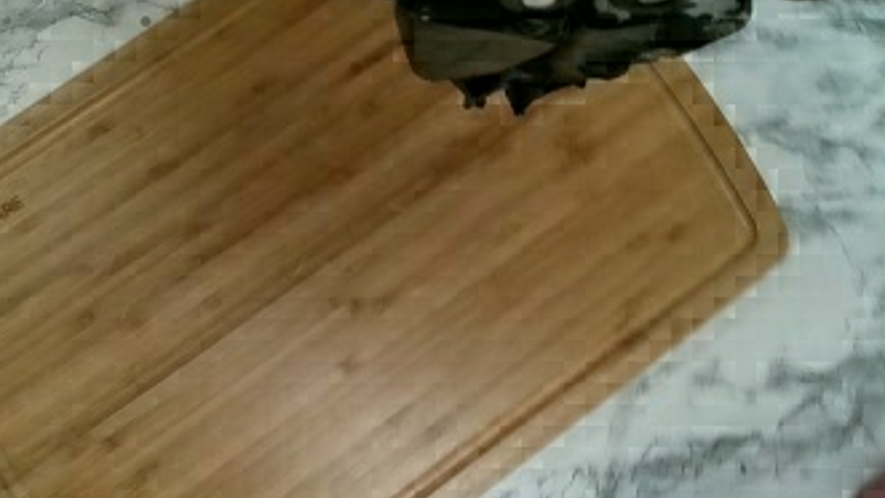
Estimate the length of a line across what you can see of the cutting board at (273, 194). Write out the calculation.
True size ≈ 29.5 cm
Endpoints: (162, 24), (471, 496)
Size in the image = √((471 − 162)² + (496 − 24)²) = 564 px
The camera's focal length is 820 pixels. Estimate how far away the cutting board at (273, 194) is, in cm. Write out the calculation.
Depth = focal length × true size ÷ size in the image = 820 × 29.5 ÷ 564 = 42.9 cm
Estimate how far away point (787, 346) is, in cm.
43.4
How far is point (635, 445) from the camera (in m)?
0.42
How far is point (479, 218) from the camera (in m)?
0.43
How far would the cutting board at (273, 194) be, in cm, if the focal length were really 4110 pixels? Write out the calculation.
Depth = focal length × true size ÷ size in the image = 4110 × 29.5 ÷ 564 = 215.0 cm
